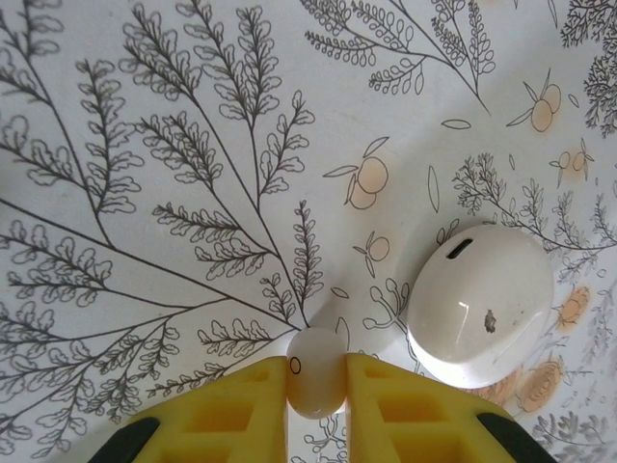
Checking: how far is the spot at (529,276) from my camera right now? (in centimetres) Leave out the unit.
10.2
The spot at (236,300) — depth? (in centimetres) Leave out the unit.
8.7
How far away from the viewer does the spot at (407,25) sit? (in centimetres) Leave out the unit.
8.8
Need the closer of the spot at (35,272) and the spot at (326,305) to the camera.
spot at (35,272)
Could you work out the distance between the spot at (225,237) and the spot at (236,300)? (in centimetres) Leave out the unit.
1.6
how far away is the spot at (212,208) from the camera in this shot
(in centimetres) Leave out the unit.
7.8
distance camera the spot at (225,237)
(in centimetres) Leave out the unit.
8.1
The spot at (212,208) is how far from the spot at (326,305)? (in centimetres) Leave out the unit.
4.0
